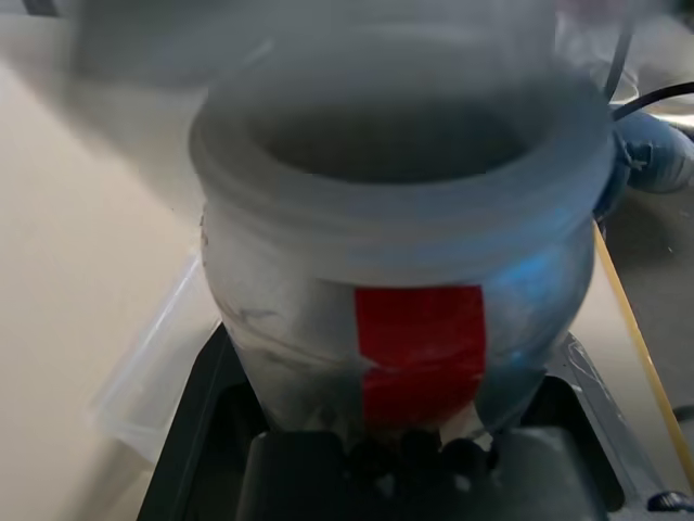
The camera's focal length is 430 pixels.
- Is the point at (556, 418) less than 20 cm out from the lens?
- yep
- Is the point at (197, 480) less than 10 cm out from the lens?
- yep
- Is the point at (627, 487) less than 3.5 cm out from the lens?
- nope
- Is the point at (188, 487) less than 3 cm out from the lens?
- nope
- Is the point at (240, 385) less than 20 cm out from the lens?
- yep
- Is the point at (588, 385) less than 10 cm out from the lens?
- yep
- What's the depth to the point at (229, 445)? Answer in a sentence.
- I'd say 7.9 cm.
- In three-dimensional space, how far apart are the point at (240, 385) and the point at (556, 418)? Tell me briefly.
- ~5.9 cm
